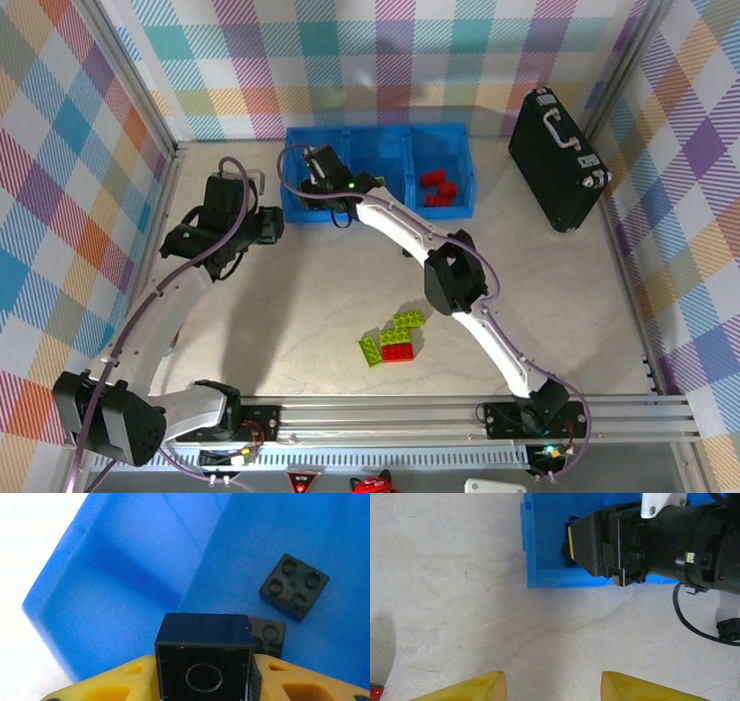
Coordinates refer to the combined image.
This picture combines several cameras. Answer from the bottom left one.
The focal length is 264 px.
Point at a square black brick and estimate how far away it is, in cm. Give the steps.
Location: (205, 674)
Edge pixels: (157, 663), (250, 665)
Size in pixels = √((250 − 157)² + (665 − 663)²) = 93 px
Real size ≈ 3.0 cm
Depth = focal length × real size / size in pixels = 264 × 3.0 / 93 = 8.5 cm
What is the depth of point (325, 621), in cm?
17.0
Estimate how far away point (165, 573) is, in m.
0.164
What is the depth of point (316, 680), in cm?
7.1
